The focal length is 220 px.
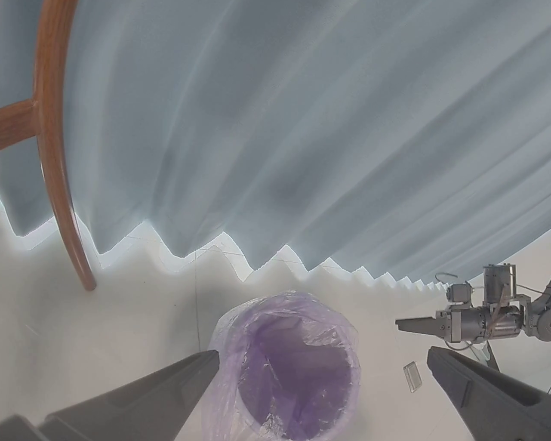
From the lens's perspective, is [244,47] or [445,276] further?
[445,276]

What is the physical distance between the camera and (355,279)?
87.6cm

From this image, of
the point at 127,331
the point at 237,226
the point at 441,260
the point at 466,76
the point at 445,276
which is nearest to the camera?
the point at 466,76

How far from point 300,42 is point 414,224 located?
2.067 feet

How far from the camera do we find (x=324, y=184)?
1.313 feet

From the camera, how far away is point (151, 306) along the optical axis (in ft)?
1.447

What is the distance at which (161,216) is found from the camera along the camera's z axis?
18.37 inches

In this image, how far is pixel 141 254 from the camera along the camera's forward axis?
0.499 meters

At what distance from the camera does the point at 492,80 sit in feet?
0.921

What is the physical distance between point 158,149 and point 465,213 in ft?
2.869

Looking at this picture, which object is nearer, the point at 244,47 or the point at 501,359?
the point at 244,47

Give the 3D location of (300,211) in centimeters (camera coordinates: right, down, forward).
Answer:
(5.0, -1.7, 45.2)

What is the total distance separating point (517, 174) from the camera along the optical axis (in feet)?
1.446

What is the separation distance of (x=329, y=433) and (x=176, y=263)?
0.480m

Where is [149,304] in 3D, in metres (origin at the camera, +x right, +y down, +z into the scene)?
(-0.278, 0.173, 0.442)

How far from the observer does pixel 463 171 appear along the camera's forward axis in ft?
1.455

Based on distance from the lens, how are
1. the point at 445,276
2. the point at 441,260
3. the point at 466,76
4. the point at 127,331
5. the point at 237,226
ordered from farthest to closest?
the point at 445,276, the point at 441,260, the point at 237,226, the point at 127,331, the point at 466,76

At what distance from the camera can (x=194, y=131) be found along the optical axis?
0.324 metres

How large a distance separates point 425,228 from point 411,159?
0.342 m

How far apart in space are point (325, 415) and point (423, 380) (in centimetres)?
83.1

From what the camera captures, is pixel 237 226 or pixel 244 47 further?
pixel 237 226

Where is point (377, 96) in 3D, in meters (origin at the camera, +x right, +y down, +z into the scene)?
(0.152, -0.200, 0.304)

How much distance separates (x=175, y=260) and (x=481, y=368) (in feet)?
1.926
